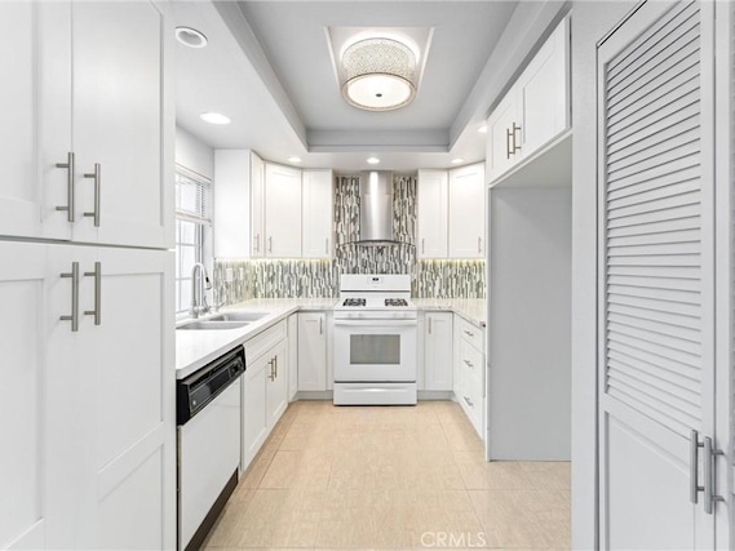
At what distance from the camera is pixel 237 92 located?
2392 millimetres

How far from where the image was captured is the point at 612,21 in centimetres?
124

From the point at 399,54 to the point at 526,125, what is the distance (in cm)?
79

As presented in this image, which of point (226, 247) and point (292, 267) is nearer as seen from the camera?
point (226, 247)

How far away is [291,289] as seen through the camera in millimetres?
4587

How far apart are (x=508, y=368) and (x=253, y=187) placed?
2547mm

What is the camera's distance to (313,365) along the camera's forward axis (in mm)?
3947

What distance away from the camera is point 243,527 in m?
2.03

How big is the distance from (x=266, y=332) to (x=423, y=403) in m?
1.78

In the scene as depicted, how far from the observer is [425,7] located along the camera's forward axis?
1923 millimetres

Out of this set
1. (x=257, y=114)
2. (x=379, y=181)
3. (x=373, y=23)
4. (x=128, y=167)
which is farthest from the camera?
(x=379, y=181)

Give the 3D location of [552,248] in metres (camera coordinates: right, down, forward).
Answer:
(1.20, -0.18, 2.71)

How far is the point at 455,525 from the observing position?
2.03 meters

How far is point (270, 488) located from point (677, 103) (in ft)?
8.17

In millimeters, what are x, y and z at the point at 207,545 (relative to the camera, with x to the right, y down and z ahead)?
(-724, 1222, 1907)

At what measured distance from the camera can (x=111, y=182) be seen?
109 cm

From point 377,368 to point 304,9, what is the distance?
2.85 meters

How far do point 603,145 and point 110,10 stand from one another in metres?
1.42

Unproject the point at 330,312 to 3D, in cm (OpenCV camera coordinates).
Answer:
(-35, 35, 397)

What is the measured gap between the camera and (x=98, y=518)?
1.06 m

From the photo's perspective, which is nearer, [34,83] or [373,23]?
[34,83]

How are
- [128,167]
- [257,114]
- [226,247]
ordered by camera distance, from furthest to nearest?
[226,247]
[257,114]
[128,167]

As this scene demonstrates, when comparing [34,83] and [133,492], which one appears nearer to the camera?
[34,83]
